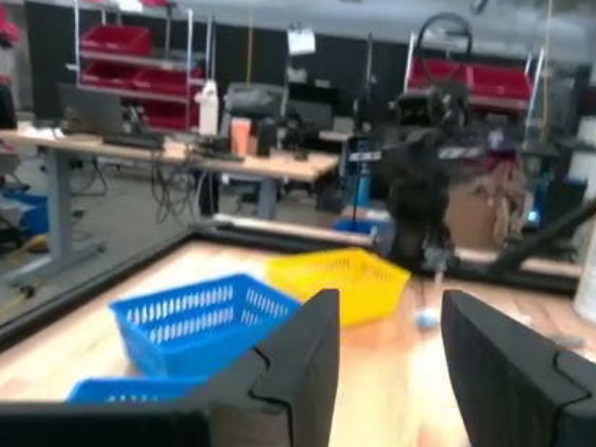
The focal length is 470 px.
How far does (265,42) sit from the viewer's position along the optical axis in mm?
4688

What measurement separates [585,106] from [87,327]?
406.8cm

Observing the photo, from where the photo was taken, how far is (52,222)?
9.292 feet

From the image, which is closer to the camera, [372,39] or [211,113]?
[211,113]

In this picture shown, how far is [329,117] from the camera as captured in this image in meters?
3.617

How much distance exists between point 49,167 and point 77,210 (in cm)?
128.0

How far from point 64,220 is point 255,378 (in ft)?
10.152

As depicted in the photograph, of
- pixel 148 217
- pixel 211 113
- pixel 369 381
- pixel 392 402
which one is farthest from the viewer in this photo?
pixel 148 217

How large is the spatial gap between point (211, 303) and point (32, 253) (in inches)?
115.80

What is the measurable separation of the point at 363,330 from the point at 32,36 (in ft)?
18.158

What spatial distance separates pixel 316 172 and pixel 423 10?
10.293 ft

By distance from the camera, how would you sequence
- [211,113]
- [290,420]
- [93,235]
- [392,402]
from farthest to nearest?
[93,235], [211,113], [392,402], [290,420]

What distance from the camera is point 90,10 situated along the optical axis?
4786 mm

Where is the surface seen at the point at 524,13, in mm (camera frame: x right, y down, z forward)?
(2139, -1986, 4225)

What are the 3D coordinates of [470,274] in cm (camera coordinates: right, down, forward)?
(27.7, 8.1, 72.2)

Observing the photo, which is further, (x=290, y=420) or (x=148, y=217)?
(x=148, y=217)

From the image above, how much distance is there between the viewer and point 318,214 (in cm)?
312.9

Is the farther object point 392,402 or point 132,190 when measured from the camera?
point 132,190

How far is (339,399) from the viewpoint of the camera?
1.360 feet

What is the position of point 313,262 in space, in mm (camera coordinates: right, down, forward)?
(22, 52, 624)

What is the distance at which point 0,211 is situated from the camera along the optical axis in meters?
2.982

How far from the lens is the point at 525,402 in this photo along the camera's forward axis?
0.062m

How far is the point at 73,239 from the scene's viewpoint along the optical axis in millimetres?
3260
